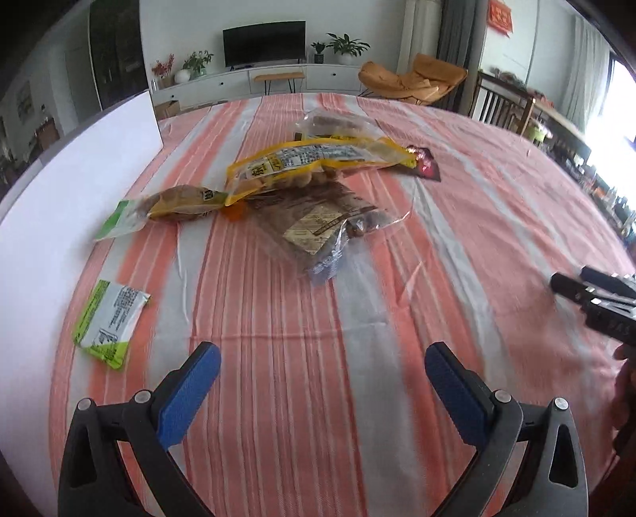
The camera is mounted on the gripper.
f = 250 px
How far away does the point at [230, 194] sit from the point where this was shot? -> 157 mm
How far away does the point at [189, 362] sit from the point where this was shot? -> 85 mm
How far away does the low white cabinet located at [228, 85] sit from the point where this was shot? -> 1862 mm
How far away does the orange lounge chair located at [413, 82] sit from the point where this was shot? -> 1277 mm
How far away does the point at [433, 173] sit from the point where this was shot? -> 228 mm
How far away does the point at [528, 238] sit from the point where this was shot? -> 182 mm
